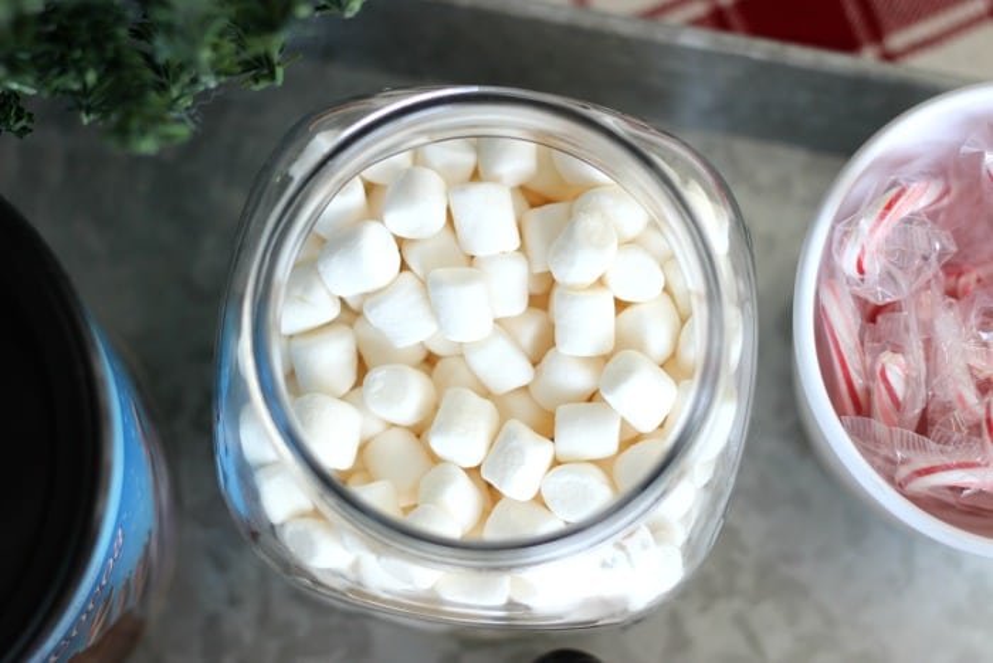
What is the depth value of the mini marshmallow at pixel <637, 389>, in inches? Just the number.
13.6
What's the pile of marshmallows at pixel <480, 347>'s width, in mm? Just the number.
93
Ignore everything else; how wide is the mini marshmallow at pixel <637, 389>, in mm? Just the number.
11
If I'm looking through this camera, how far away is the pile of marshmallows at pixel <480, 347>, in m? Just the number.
0.357
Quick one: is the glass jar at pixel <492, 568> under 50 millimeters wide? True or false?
False
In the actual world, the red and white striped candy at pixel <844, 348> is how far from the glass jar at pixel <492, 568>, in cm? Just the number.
9.1
